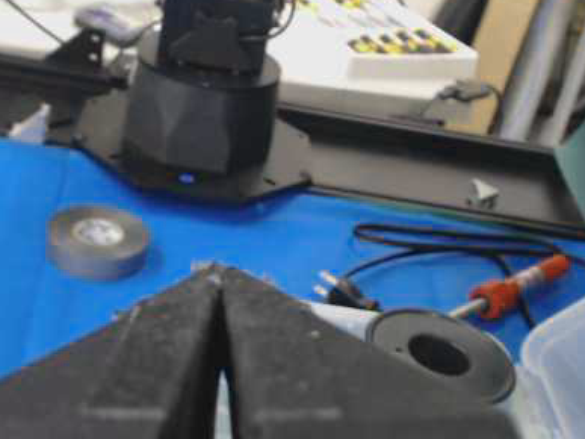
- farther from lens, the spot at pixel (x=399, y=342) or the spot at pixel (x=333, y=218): The spot at pixel (x=333, y=218)
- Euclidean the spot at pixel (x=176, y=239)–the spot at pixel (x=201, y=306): 59.9 cm
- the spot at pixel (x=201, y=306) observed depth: 12.8 cm
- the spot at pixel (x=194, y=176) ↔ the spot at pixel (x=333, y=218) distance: 11.6 cm
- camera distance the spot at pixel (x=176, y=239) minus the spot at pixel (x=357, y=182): -12.9 cm
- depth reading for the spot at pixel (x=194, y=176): 78.3 cm
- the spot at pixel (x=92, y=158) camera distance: 80.3 cm
